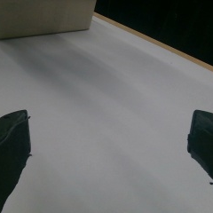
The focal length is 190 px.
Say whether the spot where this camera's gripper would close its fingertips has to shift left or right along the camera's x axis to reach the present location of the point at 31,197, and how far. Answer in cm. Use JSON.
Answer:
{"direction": "left", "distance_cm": 5.8}

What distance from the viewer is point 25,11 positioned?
0.327 meters

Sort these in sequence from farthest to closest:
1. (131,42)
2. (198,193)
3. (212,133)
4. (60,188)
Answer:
(131,42) > (198,193) > (60,188) > (212,133)

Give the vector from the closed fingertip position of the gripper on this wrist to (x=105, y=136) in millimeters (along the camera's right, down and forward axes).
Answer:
(-2, 26, 97)

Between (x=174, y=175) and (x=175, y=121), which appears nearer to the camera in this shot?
(x=174, y=175)

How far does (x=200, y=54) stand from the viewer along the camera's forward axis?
1834 millimetres

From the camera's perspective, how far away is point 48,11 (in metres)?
0.361

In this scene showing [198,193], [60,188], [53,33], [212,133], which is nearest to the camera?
[212,133]

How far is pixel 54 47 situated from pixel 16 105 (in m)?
0.177

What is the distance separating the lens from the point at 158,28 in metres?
1.520

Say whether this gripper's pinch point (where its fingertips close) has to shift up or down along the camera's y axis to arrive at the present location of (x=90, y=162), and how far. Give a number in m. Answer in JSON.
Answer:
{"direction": "down", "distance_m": 0.046}

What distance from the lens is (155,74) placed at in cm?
35.6

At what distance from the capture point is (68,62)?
0.319m

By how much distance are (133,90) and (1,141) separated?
0.811 ft

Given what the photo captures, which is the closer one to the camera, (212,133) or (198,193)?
(212,133)

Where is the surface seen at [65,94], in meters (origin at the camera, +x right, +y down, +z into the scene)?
(-0.055, -0.016, 0.251)

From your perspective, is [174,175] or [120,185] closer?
[120,185]

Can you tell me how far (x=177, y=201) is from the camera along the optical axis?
0.559ft

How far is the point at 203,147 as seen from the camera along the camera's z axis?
0.085 metres

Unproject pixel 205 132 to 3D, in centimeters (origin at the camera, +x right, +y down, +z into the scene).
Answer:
(4.2, 1.1, 8.4)

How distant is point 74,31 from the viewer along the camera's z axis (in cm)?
44.0

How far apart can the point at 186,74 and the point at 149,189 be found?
0.916 ft

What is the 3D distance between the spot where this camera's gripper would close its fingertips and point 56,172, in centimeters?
8.4

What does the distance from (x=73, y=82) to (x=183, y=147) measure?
165 mm

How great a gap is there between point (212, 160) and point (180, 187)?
0.117 meters

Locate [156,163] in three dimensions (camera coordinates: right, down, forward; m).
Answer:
(0.050, 0.057, 0.197)

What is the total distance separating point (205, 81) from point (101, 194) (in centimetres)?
31.4
